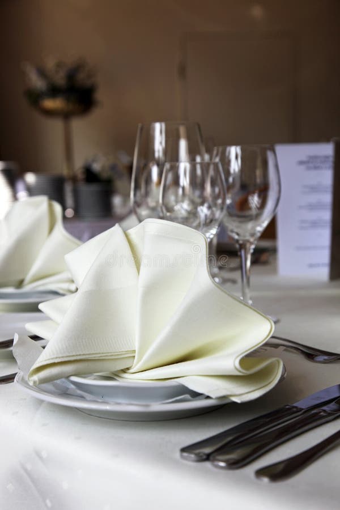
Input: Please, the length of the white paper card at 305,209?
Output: Around 0.210 m
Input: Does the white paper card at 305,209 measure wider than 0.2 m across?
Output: No
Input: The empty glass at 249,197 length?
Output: Around 0.204 m
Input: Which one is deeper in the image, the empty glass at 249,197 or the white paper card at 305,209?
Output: The white paper card
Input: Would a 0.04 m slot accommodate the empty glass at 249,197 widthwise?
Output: No
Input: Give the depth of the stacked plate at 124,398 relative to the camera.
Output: Around 0.878 m
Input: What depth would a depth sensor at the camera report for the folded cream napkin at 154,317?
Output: Around 0.928 m
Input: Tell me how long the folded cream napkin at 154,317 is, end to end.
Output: Around 0.228 m
